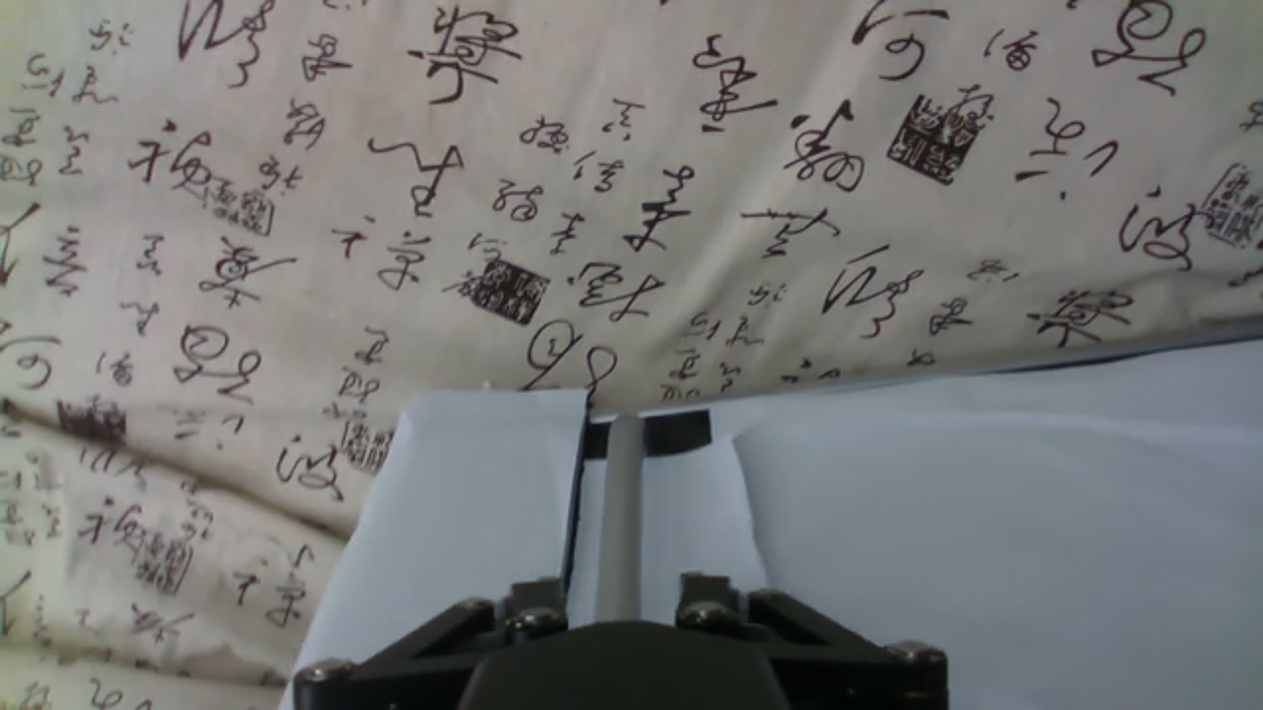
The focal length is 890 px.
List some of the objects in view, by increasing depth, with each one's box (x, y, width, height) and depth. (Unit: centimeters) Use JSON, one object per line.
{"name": "white paper sheet", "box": [736, 343, 527, 367], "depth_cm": 31.1}
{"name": "white paper sheet", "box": [568, 440, 200, 185], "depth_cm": 34.4}
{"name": "white paper sheet", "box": [298, 390, 288, 277], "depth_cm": 35.8}
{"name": "black strip", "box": [582, 410, 130, 50], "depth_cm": 39.1}

